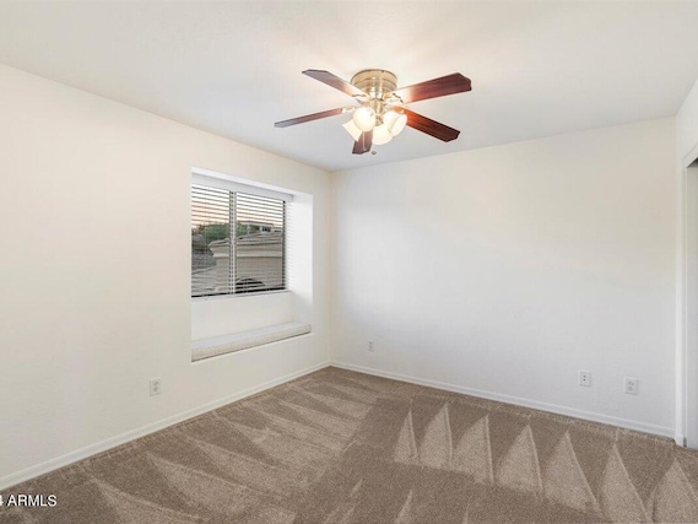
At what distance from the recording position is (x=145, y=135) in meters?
2.78

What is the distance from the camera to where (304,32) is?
1.77 meters

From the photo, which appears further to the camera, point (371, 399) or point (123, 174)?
point (371, 399)

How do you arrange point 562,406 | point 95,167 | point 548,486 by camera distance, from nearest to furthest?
1. point 548,486
2. point 95,167
3. point 562,406

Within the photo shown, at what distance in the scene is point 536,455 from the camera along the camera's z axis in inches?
95.7

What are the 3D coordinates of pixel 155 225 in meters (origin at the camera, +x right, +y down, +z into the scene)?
(-1.45, -0.28, 2.86)

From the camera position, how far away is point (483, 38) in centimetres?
178

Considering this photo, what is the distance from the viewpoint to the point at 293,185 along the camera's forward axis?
4048 millimetres

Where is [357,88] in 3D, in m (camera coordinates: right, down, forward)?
(0.05, -0.90, 1.94)

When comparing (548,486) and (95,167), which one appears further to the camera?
(95,167)

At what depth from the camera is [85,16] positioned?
1.71m

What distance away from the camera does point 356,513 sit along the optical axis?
6.26 feet

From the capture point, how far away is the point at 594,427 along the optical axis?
2.82 m

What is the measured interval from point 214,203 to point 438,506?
3197 mm

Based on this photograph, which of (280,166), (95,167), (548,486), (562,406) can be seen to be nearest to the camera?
(548,486)

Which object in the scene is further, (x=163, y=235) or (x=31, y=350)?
(x=163, y=235)

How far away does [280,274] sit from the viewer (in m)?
4.56

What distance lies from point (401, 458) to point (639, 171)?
8.97ft

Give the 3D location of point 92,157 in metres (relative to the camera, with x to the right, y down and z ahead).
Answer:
(-1.68, -0.69, 2.52)

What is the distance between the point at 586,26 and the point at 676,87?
1.07 metres

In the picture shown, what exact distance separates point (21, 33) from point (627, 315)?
415 centimetres

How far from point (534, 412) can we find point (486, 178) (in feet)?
6.88

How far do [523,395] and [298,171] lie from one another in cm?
313
